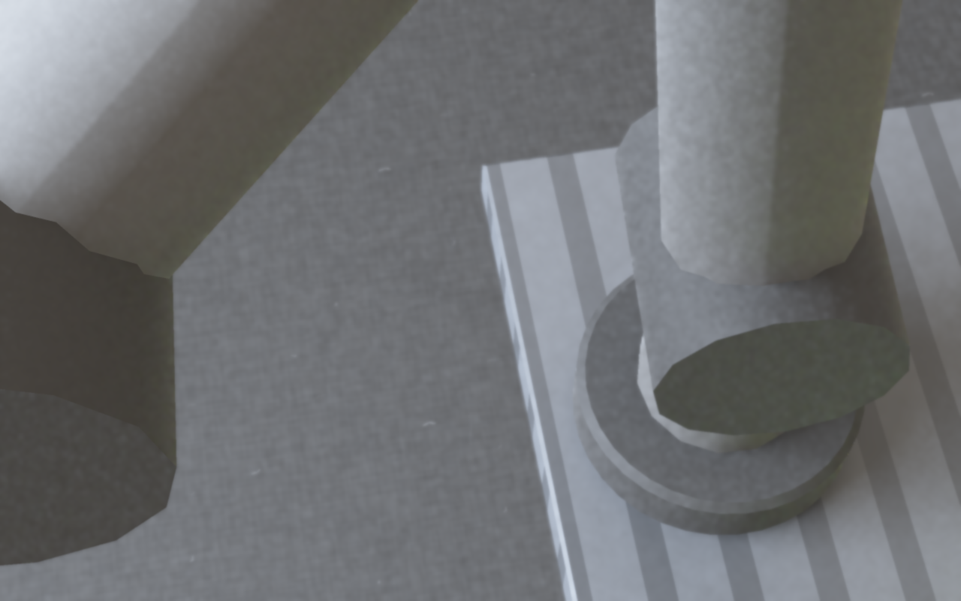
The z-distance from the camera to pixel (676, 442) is 821 millimetres.
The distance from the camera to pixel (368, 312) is 1744 millimetres.
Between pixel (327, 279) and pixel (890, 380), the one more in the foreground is pixel (890, 380).
